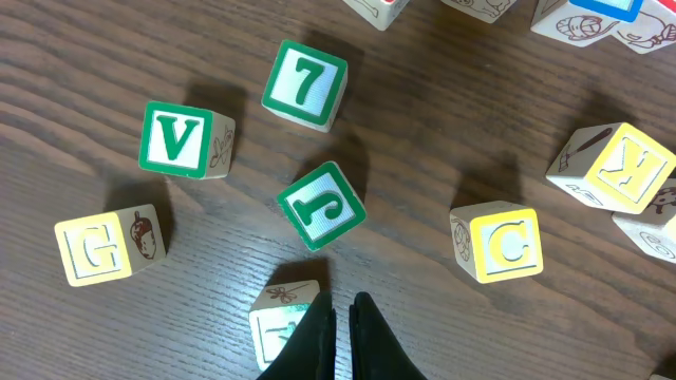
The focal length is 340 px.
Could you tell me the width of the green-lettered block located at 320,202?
Best guess: 30 mm.
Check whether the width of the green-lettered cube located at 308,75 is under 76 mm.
Yes.
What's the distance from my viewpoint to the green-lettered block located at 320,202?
Depth: 149 mm.
